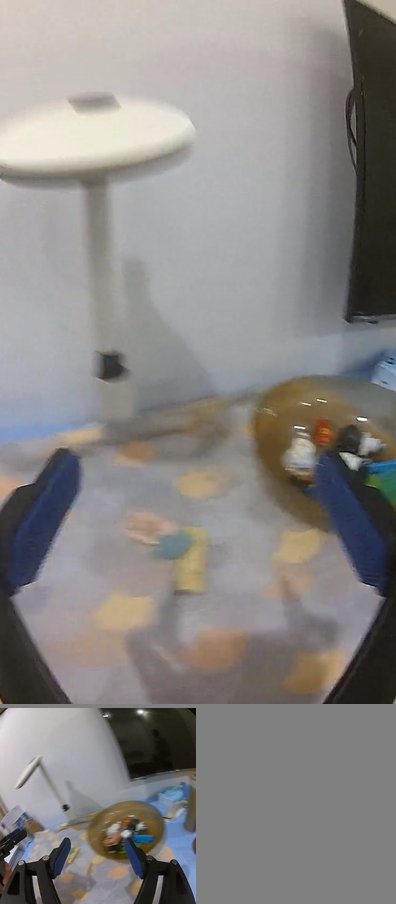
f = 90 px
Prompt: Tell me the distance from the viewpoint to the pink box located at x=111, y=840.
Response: 11 inches

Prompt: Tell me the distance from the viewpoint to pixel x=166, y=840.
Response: 9 inches

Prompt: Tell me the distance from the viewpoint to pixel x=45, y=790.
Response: 20 inches

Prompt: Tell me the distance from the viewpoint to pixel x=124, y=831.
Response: 13 inches

